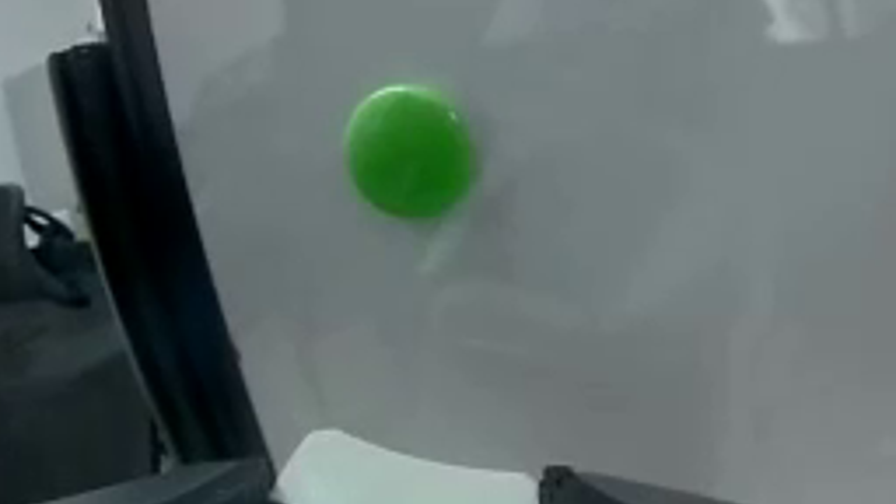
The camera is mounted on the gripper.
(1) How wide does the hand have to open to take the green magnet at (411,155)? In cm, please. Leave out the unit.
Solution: 3.4
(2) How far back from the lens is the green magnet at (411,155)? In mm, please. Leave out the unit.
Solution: 140
